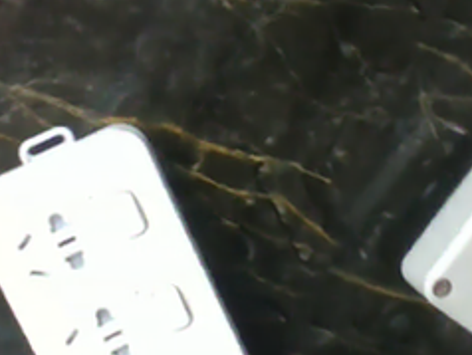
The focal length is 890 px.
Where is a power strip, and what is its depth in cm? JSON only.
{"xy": [78, 229], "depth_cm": 34.7}
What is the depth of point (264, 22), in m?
0.377
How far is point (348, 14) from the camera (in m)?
0.380
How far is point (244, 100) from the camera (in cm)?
37.9
